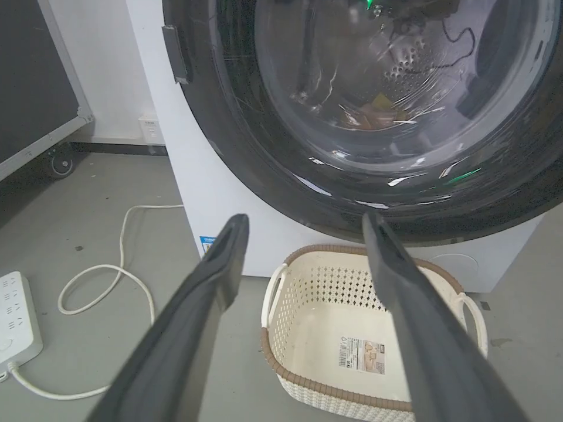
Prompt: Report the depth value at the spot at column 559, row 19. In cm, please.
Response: around 24.6 cm

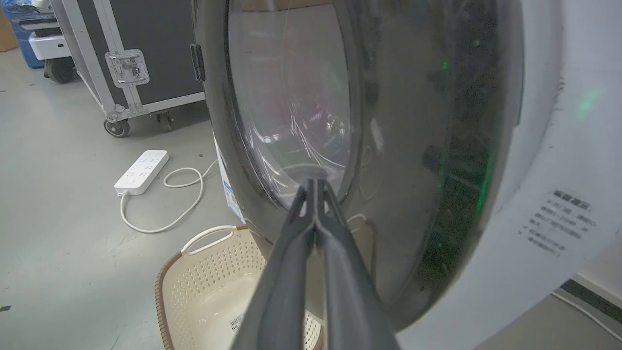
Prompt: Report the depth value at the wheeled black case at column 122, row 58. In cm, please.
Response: around 85.1 cm

